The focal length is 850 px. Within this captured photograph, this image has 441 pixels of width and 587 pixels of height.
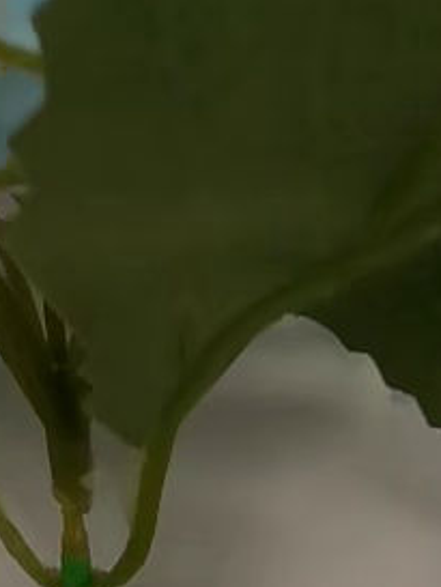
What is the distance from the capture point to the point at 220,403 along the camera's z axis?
13.1 cm

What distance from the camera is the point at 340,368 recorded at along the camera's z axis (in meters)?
0.135

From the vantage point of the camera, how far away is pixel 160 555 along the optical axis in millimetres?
130

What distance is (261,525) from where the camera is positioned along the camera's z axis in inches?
5.24

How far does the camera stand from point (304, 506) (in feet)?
0.441

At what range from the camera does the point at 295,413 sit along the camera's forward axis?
0.133m

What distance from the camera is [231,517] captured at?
132mm

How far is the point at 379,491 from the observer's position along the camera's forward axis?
0.450ft

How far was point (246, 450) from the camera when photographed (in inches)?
5.19
